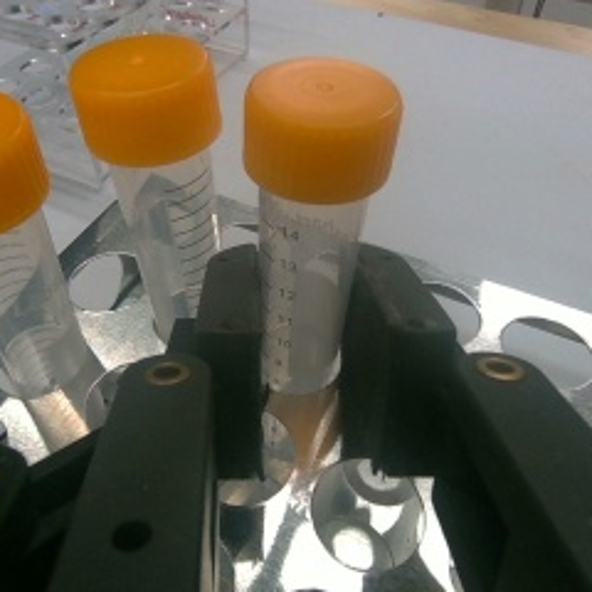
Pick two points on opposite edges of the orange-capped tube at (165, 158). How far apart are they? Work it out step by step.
Physical size ≈ 3.7 cm
Edge pixels: (128, 38), (202, 276)
Size in pixels = √((202 − 128)² + (276 − 38)²) = 249 px
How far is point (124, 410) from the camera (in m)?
0.065
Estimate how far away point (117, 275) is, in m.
0.130
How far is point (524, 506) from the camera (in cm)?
5.4
